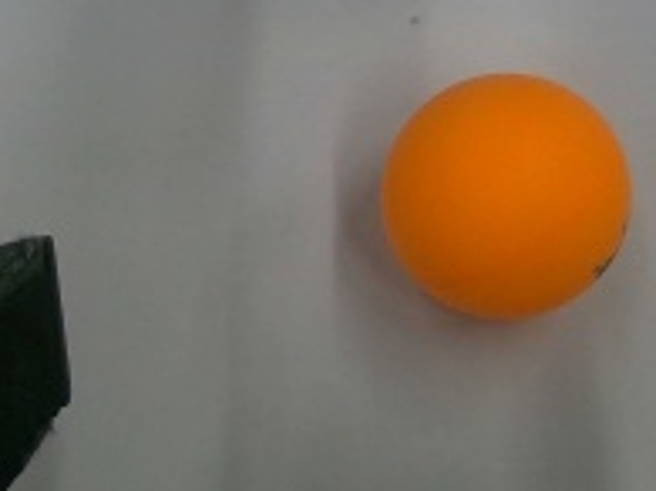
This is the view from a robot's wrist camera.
Q1. Is the ball at 506,196 out past 0.2 m from the camera?
A1. no

Q2. Is pixel 52,52 out past 0.07 m from the camera?
A2. yes

Q3. Is pixel 627,99 out past 0.06 m from the camera?
A3. yes

Q4. Is pixel 193,479 out past 0.19 m from the camera?
A4. no

